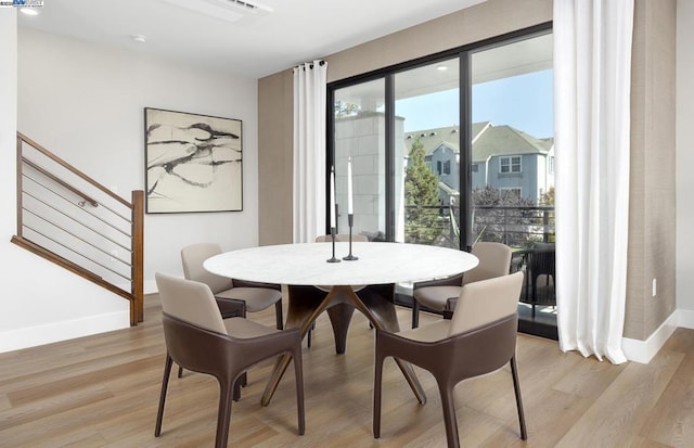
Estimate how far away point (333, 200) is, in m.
2.28
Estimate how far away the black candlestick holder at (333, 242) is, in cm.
234.3
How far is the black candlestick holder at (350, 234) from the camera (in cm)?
239.4
